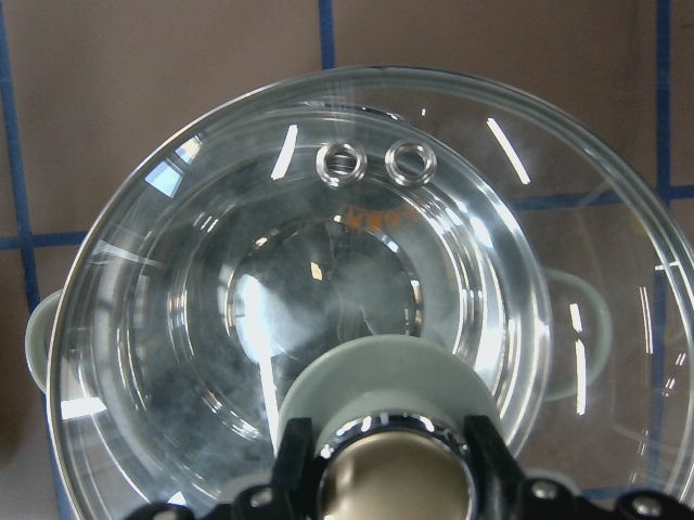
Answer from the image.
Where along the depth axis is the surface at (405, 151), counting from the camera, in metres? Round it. 0.22
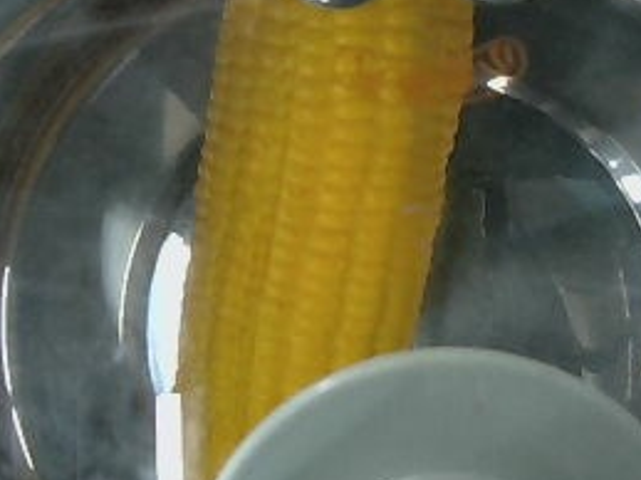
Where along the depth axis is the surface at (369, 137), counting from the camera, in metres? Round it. 0.21
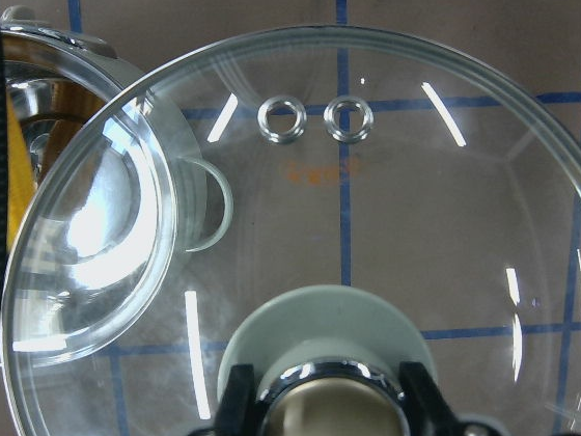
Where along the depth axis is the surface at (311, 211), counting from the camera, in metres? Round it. 0.45
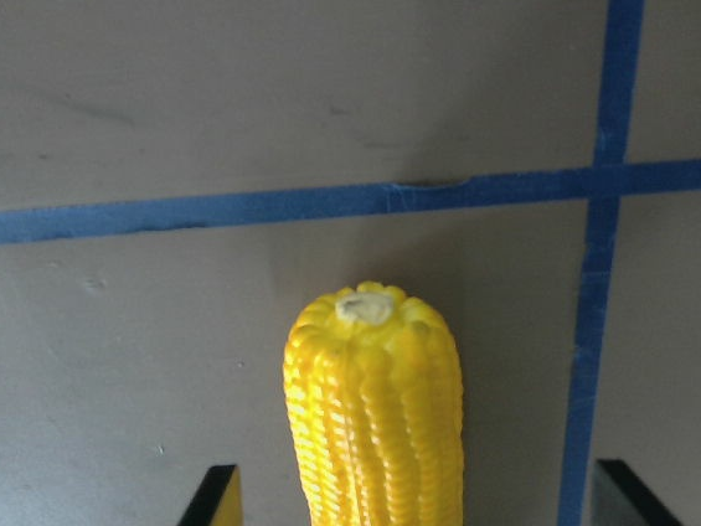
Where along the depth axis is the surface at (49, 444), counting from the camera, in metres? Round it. 0.20
